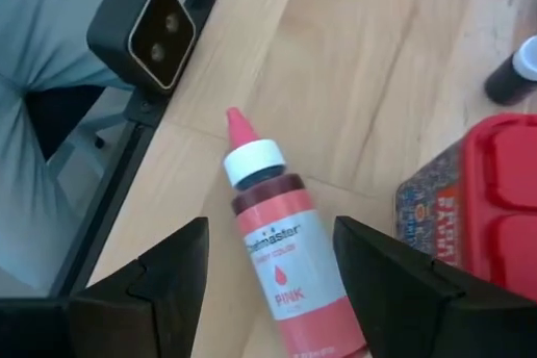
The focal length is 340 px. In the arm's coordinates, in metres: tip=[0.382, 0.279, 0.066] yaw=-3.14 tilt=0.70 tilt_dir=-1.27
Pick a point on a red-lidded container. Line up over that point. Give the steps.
Red-lidded container: at (482, 202)
Going straight down, the gripper lands at: (280, 237)
Offset right in the image ≈ 0.055 m
Offset up in the image ≈ 0.002 m
Image right, in the arm's axes = (cos(yaw), sin(yaw)) = (cos(-3.14), sin(-3.14)) = (-1.000, -0.002)
Image up, in the arm's axes = (-sin(yaw), cos(yaw)) = (0.002, -1.000)
Move = offset right × image right + offset up × image up = 0.055 × (-1.000, -0.002) + 0.002 × (0.002, -1.000) = (-0.055, -0.002) m
New position = tip + move = (0.382, 0.279) + (-0.055, -0.002) = (0.327, 0.277) m
Distance to move = √((-0.055)² + (-0.002)²) = 0.055 m
Lined up to begin with (within 0.02 m)? 0.055 ≥ 0.02, so no
